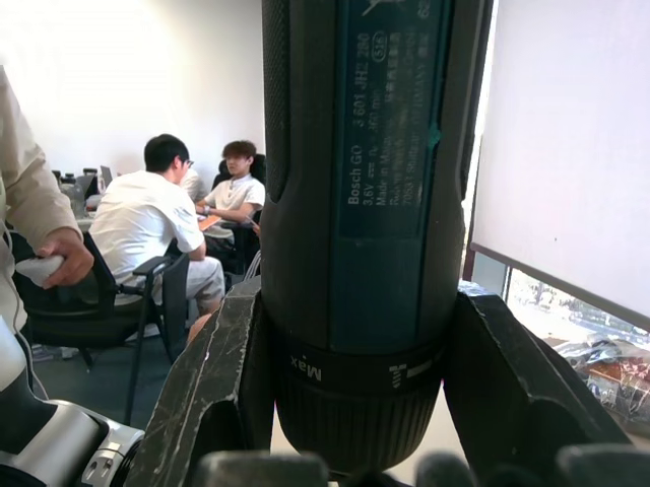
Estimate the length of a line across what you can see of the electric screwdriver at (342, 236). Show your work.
Actual size ≈ 3.5 cm
Edges: (262, 236), (462, 237)
Size in the image = √((462 − 262)² + (237 − 236)²) = 200 px
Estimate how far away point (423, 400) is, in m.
0.080
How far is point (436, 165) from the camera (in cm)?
6.2
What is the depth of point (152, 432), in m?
0.055
